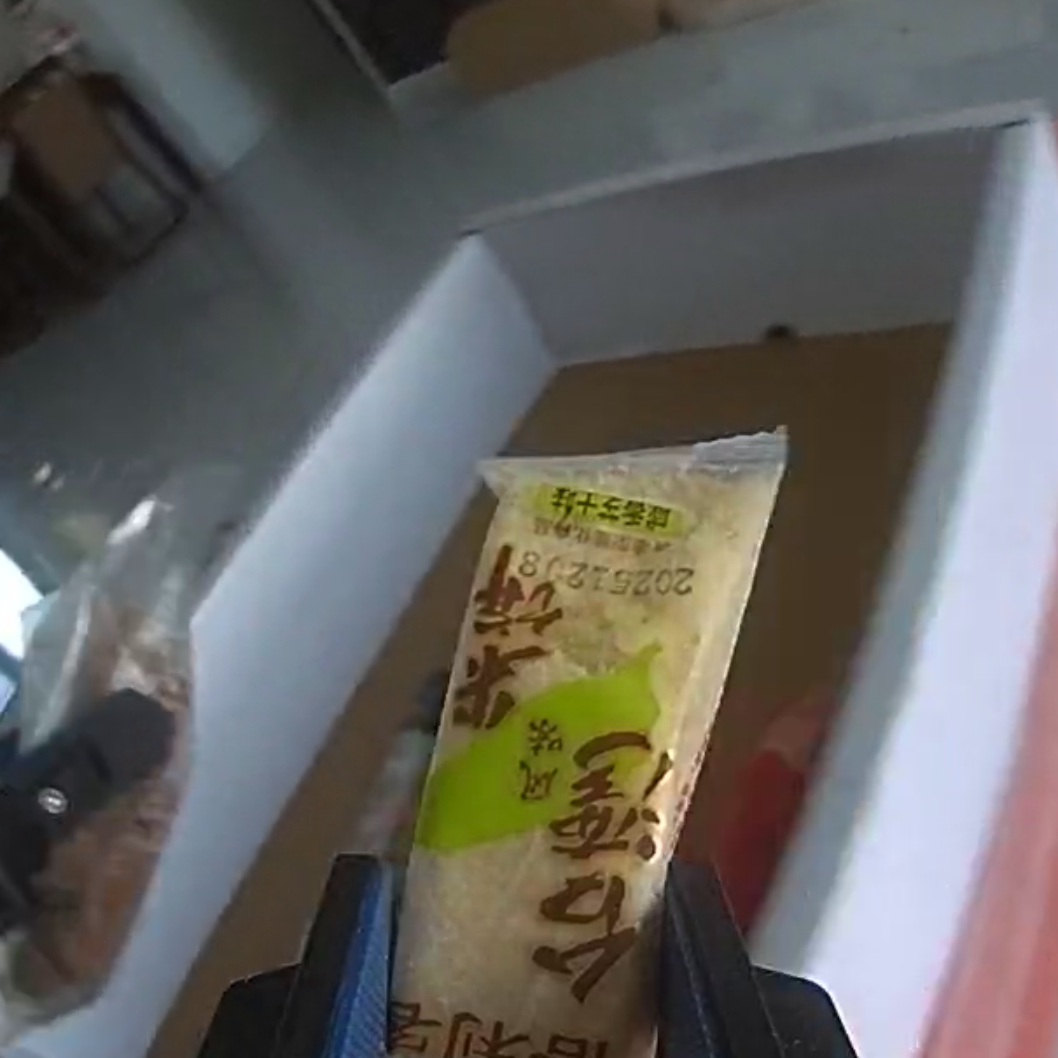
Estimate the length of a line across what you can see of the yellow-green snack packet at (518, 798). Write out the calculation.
True size ~ 2.9 cm
Opposite edges: (421, 780), (681, 829)
Size in the image = sqrt((681 - 421)**2 + (829 - 780)**2) = 265 px
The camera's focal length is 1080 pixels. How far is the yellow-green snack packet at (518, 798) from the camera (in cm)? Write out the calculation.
Depth = focal length * true size / size in the image = 1080 * 2.9 / 265 = 11.8 cm
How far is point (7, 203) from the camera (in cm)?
361.6
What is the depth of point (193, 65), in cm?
385.1
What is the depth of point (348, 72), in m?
3.99
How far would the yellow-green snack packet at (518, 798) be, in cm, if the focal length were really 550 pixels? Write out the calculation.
Depth = focal length * true size / size in the image = 550 * 2.9 / 265 = 6.0 cm
